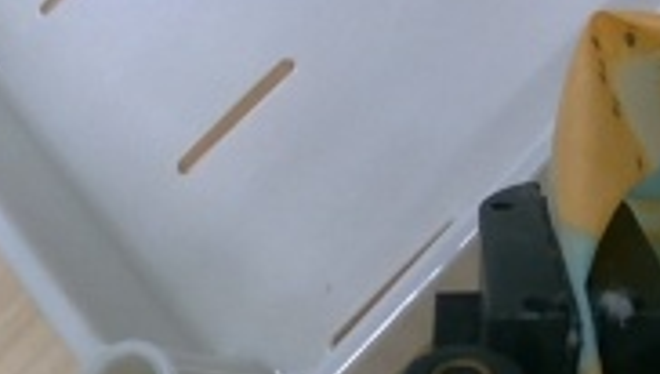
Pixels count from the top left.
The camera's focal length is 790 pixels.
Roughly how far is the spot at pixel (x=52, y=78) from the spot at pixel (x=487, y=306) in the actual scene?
15.2 centimetres
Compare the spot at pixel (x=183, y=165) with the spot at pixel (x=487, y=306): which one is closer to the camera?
the spot at pixel (x=487, y=306)
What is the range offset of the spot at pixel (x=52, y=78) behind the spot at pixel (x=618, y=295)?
12.5 centimetres
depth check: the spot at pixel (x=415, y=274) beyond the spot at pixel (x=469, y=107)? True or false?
false
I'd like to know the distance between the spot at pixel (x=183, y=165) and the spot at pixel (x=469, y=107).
6.4 centimetres
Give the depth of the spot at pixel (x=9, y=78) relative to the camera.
20.5 centimetres
